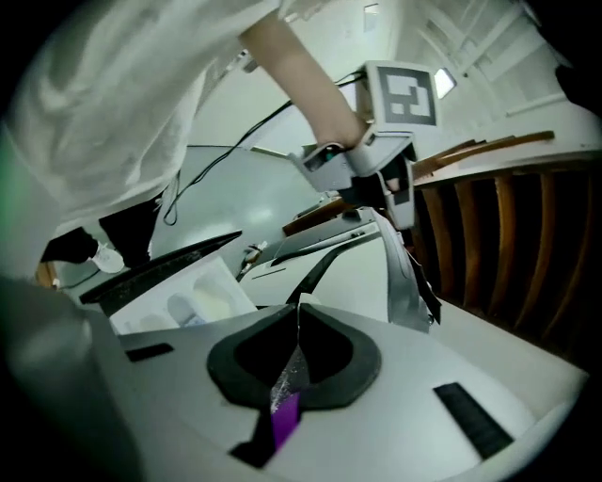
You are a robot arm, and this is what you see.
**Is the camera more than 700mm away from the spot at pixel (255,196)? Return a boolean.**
True

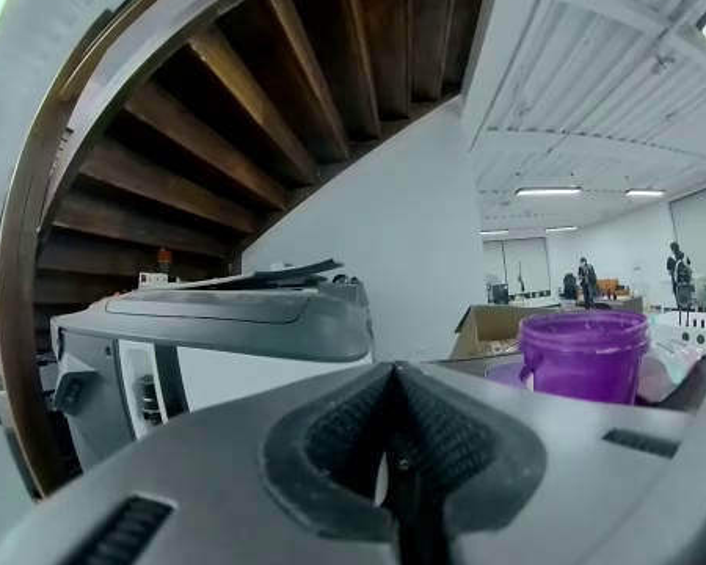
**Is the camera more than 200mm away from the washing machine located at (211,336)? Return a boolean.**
True

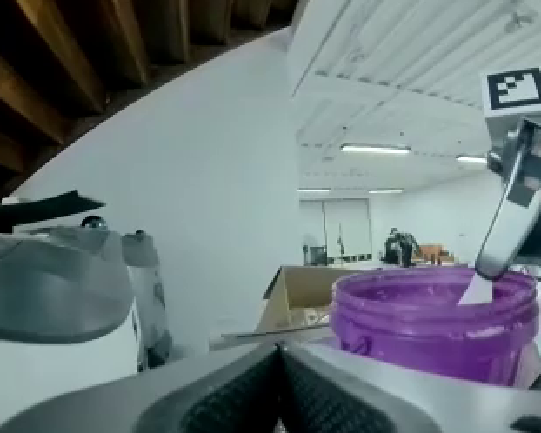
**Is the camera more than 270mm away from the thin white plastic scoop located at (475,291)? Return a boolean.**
False

